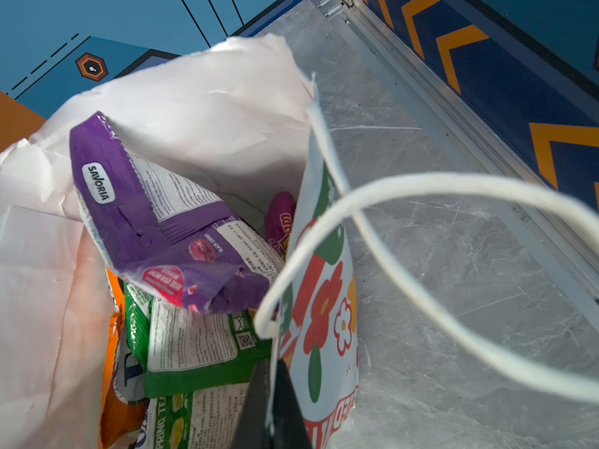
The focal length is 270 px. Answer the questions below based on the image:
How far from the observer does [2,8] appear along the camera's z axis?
1.039ft

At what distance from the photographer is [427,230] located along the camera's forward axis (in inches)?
12.78

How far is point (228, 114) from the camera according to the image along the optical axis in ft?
0.45

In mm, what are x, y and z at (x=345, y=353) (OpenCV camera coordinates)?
(27, 74, 170)

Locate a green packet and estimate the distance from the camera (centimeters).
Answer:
(194, 345), 16.6 centimeters

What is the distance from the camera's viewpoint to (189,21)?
1.442 feet

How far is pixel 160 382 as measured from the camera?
0.502ft

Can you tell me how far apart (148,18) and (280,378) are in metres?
0.54

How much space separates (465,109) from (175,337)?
1.488 feet

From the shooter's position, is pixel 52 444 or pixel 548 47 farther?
pixel 548 47

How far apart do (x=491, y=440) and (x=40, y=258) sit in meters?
0.38

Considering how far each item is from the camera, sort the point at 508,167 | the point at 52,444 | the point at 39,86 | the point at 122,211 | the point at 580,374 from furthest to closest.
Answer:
the point at 39,86 → the point at 508,167 → the point at 580,374 → the point at 52,444 → the point at 122,211

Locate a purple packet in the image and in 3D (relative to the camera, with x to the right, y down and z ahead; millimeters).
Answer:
(145, 221), at (-76, -1, 124)

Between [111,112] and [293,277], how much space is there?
0.12 m

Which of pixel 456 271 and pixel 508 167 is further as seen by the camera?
pixel 508 167

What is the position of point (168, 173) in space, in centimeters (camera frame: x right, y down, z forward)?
(-7.3, -2.7, 14.0)

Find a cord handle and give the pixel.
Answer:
(413, 184)

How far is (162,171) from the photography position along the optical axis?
0.456 ft

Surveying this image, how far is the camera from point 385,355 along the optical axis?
298mm

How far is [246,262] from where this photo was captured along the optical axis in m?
0.13
